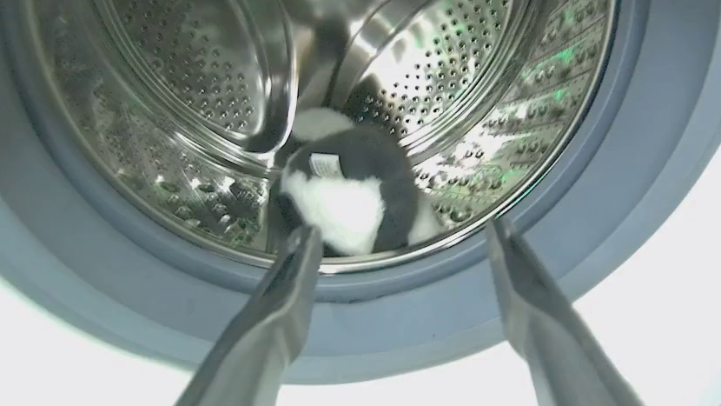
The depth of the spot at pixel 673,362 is 26.9 centimeters.
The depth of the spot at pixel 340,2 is 49.4 centimeters.
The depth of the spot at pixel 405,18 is 51.4 centimeters.
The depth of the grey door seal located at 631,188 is 21.4 centimeters.
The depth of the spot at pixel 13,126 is 18.1 centimeters.
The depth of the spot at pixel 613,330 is 26.9 centimeters.
